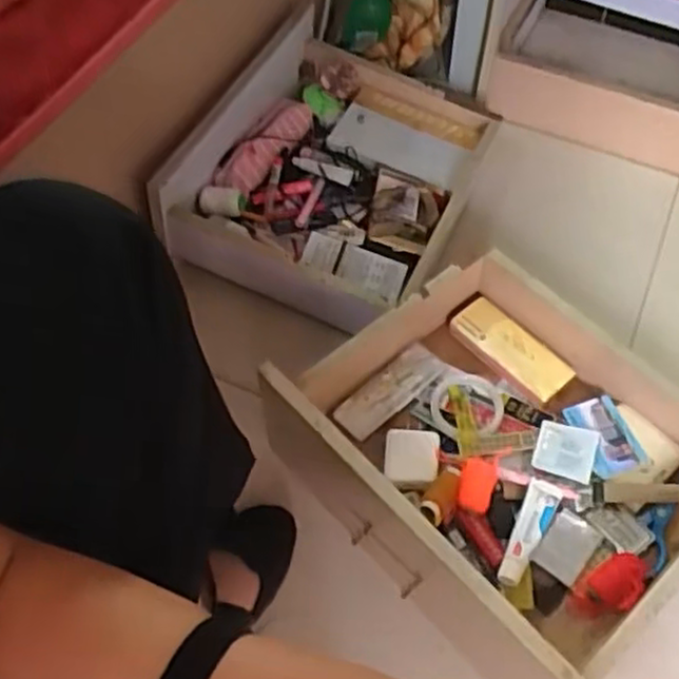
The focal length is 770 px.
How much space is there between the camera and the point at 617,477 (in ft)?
2.432

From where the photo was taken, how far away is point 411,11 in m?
1.054

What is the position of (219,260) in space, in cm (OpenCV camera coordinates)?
(-13.7, -9.1, 89.6)

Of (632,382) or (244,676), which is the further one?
(632,382)

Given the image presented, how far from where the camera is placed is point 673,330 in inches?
35.57

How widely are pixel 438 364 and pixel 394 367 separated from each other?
4.9 cm

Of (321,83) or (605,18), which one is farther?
(605,18)

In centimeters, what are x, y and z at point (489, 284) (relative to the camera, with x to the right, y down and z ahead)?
(16.7, -6.2, 84.4)

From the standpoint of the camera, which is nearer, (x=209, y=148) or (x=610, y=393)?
(x=610, y=393)

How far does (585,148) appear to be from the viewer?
1101 mm

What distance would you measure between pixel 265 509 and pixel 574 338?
370 mm

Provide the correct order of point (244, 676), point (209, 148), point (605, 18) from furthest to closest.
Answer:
1. point (605, 18)
2. point (209, 148)
3. point (244, 676)

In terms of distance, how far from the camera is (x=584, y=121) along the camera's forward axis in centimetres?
108.3

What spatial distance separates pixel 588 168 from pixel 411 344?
44.1 cm

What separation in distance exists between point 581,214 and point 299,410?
54.9cm

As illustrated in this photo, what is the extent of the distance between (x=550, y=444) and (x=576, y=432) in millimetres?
31

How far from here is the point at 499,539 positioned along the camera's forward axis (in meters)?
0.724

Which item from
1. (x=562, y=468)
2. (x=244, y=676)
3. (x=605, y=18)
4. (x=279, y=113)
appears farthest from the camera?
(x=605, y=18)

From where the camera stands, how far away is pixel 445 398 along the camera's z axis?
80.9 centimetres

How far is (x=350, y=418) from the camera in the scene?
0.807m

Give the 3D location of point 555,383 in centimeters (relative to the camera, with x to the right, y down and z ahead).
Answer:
(23.3, 4.7, 81.4)

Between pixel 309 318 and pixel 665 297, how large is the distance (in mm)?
448

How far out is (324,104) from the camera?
3.522 feet
